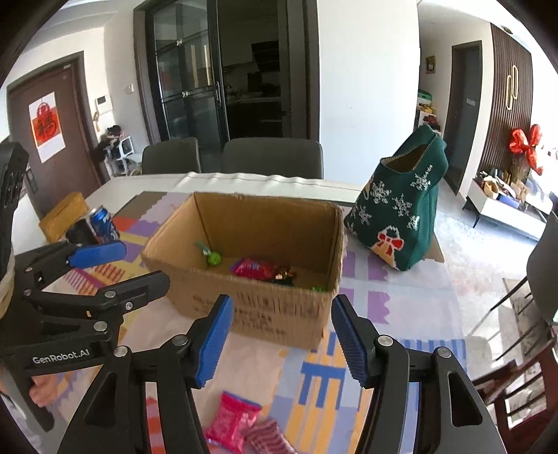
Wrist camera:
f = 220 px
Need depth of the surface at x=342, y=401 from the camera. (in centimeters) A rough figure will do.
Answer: 21cm
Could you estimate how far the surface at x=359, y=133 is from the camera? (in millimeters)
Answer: 1154mm
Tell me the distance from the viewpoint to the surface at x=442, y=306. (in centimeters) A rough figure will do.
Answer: 30cm
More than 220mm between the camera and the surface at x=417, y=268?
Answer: yes
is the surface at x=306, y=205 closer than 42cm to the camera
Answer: yes
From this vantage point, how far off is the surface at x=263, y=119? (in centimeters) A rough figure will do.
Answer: 303cm
